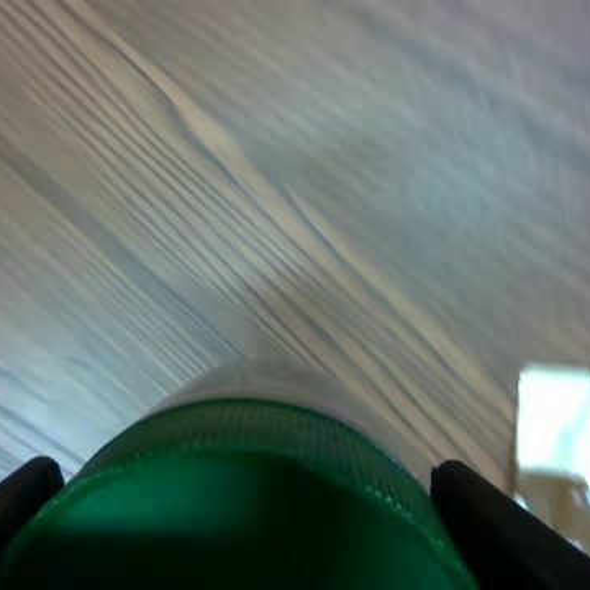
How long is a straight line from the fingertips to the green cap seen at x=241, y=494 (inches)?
1.2 inches.

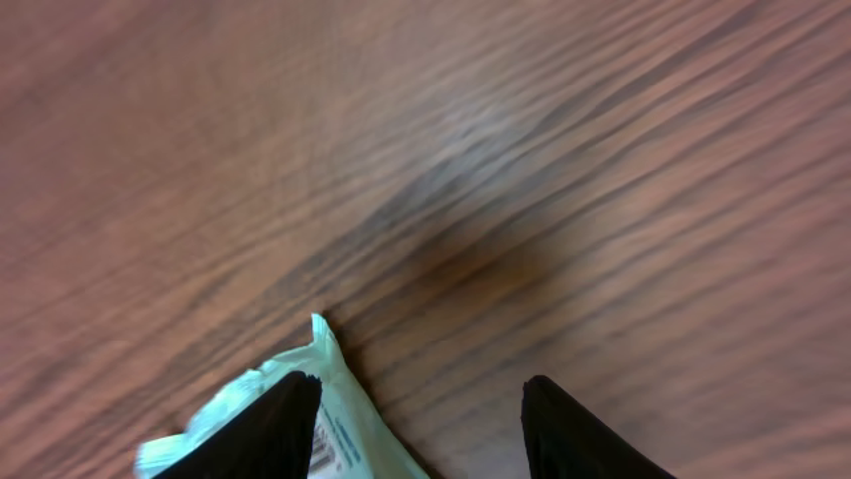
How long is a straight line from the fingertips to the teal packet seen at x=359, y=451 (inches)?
2.3 inches.

